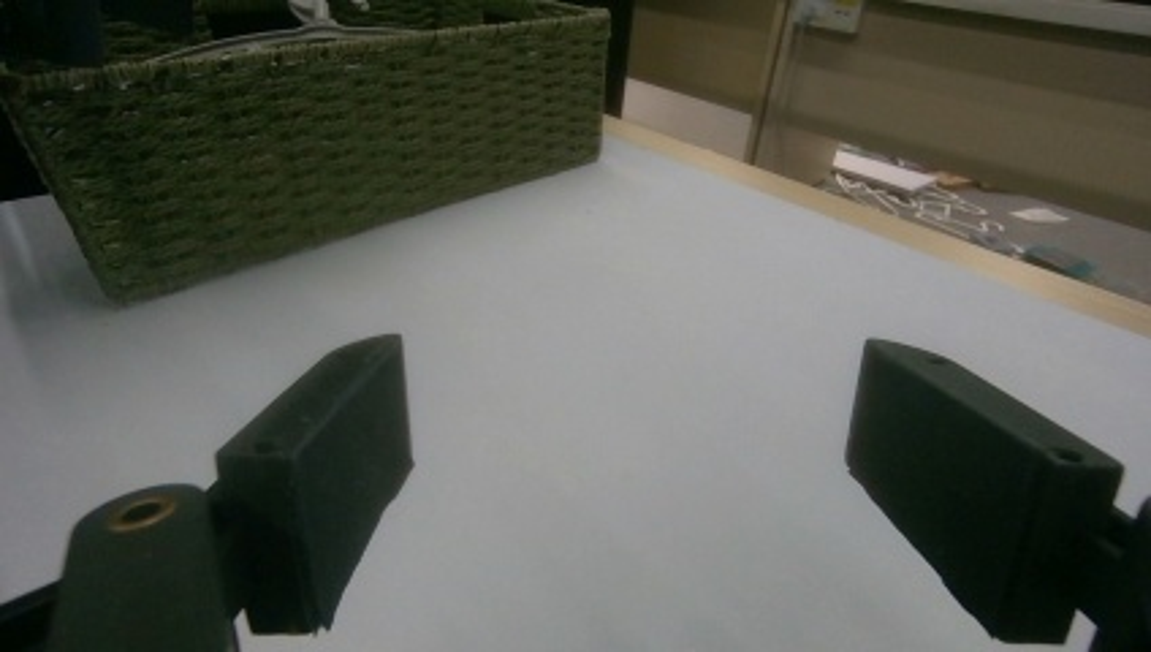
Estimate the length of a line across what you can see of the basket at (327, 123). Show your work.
True size ≈ 37.3 cm
Edges: (49, 187), (605, 89)
Apparent size = √((605 − 49)² + (187 − 89)²) = 565 px
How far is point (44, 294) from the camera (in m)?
0.330
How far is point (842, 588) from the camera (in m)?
0.209
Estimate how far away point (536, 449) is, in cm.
25.5
